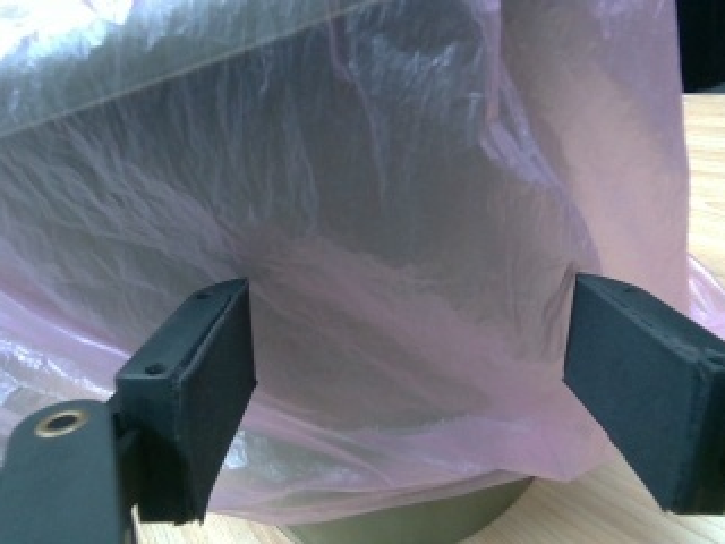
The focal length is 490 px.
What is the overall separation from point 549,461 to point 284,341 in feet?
0.308

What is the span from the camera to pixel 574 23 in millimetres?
86

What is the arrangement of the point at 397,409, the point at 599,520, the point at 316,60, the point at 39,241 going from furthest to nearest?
1. the point at 599,520
2. the point at 397,409
3. the point at 39,241
4. the point at 316,60

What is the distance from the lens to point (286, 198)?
9.1 centimetres

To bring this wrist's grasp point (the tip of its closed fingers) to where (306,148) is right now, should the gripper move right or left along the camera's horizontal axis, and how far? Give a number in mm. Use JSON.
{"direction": "left", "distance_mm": 20}

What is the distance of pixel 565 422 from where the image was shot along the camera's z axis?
14.5 cm

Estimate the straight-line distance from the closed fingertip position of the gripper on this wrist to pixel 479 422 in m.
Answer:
0.052

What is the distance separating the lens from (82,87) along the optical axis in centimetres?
8.6

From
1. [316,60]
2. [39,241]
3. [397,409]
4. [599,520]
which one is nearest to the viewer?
[316,60]

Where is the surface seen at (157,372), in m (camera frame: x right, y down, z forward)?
(-0.028, 0.014, 0.067)

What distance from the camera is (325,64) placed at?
3.18 inches

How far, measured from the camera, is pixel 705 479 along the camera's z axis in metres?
0.068

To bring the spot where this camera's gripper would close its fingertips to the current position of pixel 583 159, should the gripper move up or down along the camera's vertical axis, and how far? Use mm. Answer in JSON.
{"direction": "up", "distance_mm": 30}

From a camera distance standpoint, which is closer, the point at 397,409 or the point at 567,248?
the point at 567,248

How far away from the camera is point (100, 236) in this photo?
0.101 meters

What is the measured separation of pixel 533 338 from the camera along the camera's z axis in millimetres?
118

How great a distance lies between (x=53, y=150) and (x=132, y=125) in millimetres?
17

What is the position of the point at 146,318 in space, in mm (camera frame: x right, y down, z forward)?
(-51, 11, 116)

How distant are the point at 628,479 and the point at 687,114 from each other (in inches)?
14.62

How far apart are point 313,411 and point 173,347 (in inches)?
2.61

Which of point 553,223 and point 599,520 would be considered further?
point 599,520

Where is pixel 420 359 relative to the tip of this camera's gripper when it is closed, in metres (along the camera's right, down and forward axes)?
(0.004, 0.014, 0.005)

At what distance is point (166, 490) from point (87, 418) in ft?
0.049

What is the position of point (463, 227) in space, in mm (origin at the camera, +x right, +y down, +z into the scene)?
(20, -9, 97)

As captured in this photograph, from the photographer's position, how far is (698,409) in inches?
2.58

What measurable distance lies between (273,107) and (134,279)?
0.052 m

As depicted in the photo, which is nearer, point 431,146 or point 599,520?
point 431,146
